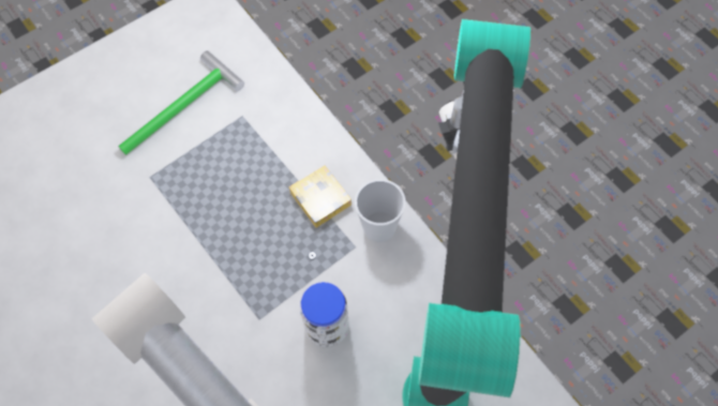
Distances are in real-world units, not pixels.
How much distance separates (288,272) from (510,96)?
60.2cm

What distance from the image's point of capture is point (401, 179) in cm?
250.9

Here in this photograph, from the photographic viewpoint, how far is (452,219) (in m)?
0.886

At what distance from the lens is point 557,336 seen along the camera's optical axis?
2.284 m

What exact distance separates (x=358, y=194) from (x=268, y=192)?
0.214 m

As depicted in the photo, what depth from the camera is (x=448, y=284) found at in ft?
2.721

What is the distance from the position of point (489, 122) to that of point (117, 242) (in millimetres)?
816

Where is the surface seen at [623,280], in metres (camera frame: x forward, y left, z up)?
(2.355, -0.799, -0.233)

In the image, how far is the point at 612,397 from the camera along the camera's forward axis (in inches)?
86.92

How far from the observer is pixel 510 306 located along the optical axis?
7.626ft

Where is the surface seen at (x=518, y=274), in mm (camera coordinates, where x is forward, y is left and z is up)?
(2367, -484, -218)

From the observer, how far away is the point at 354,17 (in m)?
2.786

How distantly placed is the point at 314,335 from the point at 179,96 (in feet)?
1.916

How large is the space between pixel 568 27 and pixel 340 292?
1843 millimetres

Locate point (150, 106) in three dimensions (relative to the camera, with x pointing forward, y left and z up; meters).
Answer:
(1.588, 0.425, 0.197)

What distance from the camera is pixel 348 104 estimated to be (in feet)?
8.634

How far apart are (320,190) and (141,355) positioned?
26.33 inches

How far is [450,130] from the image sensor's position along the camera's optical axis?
1.245 m
